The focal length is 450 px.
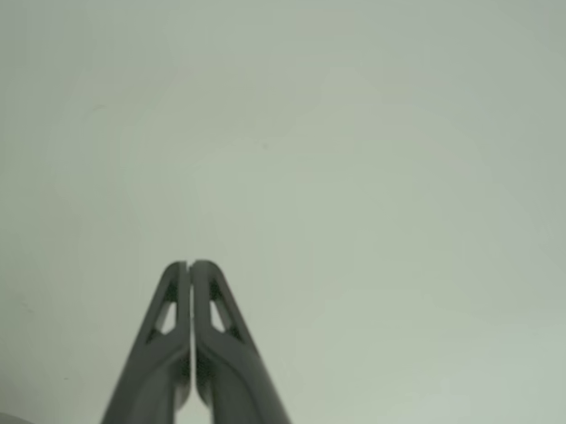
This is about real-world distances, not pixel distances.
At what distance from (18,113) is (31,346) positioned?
45.2 centimetres

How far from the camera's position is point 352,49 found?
0.610 meters

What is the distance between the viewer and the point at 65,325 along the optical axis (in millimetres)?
740

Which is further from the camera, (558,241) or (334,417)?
(334,417)

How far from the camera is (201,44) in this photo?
1.871 ft

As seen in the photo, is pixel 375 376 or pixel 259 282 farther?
pixel 375 376

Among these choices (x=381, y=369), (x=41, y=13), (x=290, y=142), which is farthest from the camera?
(x=381, y=369)

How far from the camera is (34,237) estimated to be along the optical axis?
0.648 metres

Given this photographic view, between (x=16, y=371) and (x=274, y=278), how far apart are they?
548 millimetres

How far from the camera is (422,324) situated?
33.79 inches

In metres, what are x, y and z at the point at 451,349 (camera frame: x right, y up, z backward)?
(0.309, -0.258, -0.896)

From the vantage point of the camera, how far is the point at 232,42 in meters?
0.576

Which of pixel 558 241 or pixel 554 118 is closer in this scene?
pixel 554 118

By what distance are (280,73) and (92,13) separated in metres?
0.251

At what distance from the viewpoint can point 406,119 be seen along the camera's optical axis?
66.8 cm

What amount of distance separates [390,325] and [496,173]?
0.308m

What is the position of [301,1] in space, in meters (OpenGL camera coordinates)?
(0.020, 0.257, -0.572)

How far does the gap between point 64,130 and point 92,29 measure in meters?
0.142

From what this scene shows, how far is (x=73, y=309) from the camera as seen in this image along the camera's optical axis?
2.379 ft

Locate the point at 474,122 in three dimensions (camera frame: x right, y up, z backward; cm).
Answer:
(25.7, 12.2, -68.6)

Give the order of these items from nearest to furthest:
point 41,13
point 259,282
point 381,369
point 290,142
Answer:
point 41,13, point 290,142, point 259,282, point 381,369

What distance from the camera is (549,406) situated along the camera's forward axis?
1020 mm

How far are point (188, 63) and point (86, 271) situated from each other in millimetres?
376
